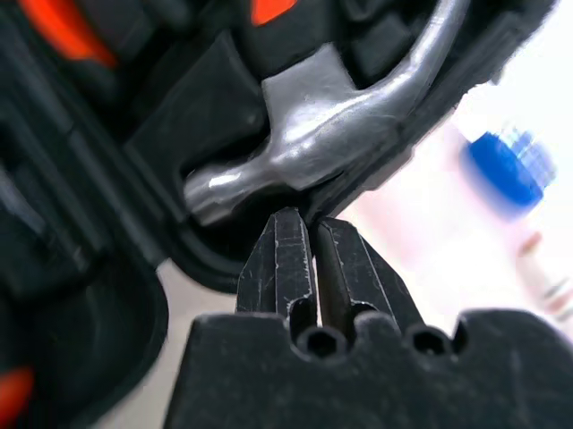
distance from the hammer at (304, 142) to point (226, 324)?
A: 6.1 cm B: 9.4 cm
A
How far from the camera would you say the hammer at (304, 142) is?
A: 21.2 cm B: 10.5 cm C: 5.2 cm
B
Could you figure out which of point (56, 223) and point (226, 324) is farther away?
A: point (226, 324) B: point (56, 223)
B
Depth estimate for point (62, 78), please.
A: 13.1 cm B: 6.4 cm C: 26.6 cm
A
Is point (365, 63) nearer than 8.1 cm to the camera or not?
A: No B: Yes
A
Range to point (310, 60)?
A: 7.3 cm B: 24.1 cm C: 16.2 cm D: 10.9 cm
D
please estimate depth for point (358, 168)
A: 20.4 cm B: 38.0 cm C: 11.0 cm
C
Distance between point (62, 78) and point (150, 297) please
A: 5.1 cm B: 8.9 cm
B
